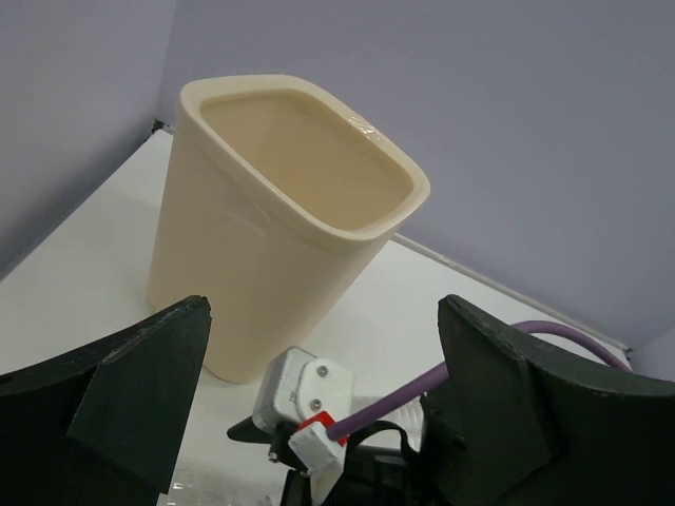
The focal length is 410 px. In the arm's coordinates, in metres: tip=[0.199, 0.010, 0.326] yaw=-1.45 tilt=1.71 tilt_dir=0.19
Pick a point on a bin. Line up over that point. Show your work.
Bin: at (287, 221)
Where the gripper would land: (253, 405)
Offset right in the image ≈ 0.000 m
Offset up in the image ≈ 0.131 m
Image right, in the arm's axes = (cos(yaw), sin(yaw)) = (cos(-1.45), sin(-1.45)) = (0.121, -0.993)
Image up, in the arm's axes = (-sin(yaw), cos(yaw)) = (0.993, 0.121)
Move = offset right · image right + offset up · image up = 0.000 · (0.121, -0.993) + 0.131 · (0.993, 0.121) = (0.130, 0.016) m
New position = tip + move = (0.199, 0.010) + (0.130, 0.016) = (0.329, 0.026) m
Distance to move = √(0.130² + 0.016²) = 0.131 m
Lined up before moving (within 0.02 m)? 0.131 ≥ 0.02, so no
